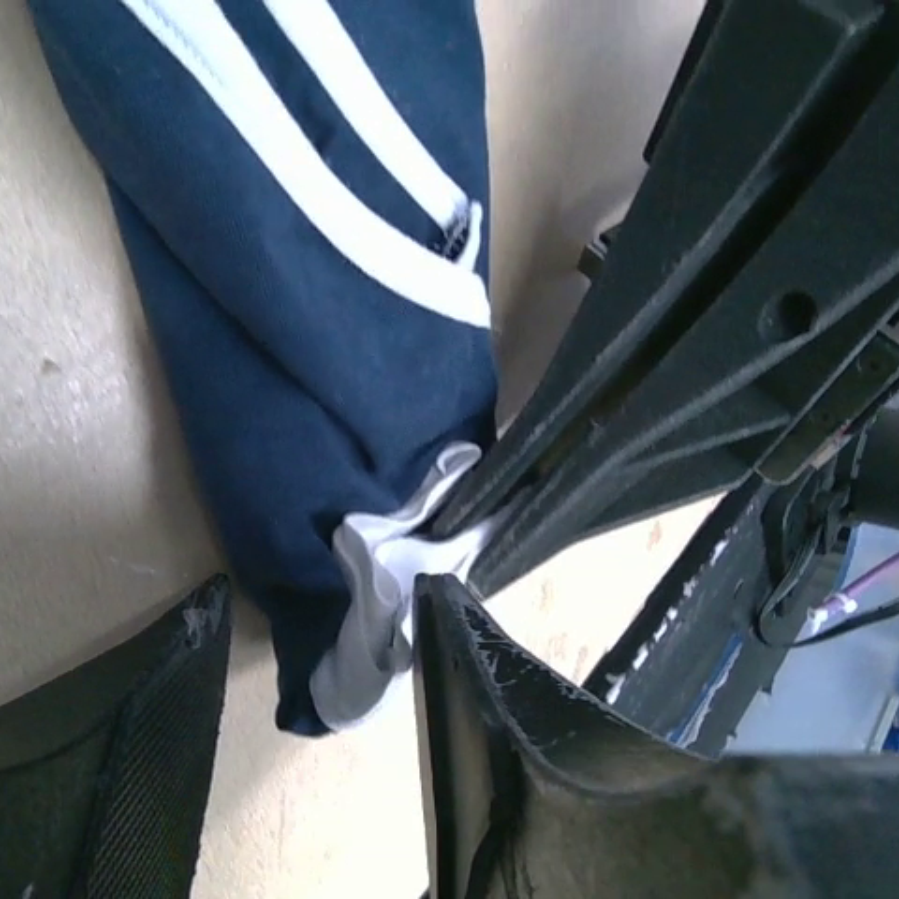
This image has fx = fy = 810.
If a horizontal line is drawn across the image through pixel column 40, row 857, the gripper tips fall above it.
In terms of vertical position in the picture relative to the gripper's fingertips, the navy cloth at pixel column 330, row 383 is further up.
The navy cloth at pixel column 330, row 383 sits 13.9 cm from the camera.
